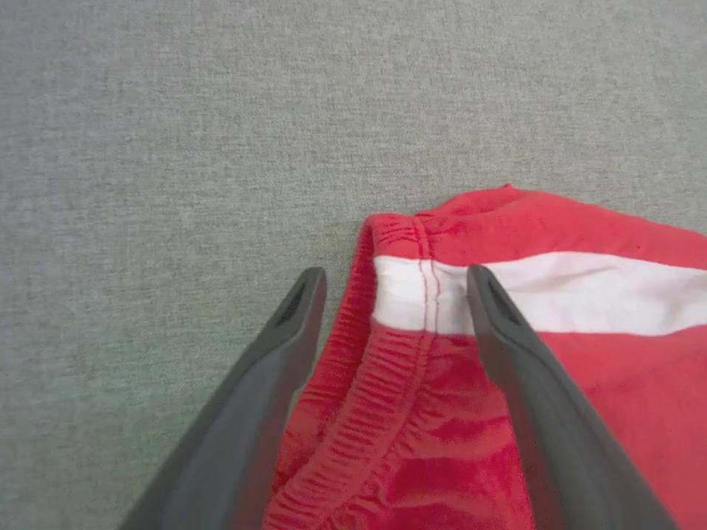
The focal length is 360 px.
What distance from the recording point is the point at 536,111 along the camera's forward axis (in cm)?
15.0

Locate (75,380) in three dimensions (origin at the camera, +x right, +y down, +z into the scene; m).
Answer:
(-0.090, 0.037, 0.121)

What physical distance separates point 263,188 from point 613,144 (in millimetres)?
157

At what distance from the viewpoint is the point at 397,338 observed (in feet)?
0.353

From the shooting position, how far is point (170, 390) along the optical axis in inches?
4.89

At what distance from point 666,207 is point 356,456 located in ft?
0.575

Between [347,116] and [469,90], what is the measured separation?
0.055 meters

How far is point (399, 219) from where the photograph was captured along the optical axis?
120 millimetres

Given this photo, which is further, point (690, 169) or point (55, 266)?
point (690, 169)

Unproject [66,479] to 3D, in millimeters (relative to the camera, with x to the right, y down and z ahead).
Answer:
(-92, 69, 119)

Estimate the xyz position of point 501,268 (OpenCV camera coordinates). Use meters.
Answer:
(0.050, 0.001, 0.119)

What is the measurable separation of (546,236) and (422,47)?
0.096 m

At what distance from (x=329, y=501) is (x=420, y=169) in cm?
12.0

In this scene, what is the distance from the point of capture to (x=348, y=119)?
13.9 cm

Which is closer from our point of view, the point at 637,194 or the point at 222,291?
the point at 222,291

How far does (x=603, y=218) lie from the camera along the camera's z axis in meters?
0.134

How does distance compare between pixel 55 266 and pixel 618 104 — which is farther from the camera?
pixel 618 104

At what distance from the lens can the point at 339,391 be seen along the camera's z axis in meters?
0.117

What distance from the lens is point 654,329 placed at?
12.5 centimetres

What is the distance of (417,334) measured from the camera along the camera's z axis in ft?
0.353

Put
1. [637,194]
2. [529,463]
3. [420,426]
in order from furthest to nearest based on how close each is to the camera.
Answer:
[637,194]
[420,426]
[529,463]

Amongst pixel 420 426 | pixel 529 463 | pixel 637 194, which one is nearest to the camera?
pixel 529 463

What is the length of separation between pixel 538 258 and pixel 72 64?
0.597ft
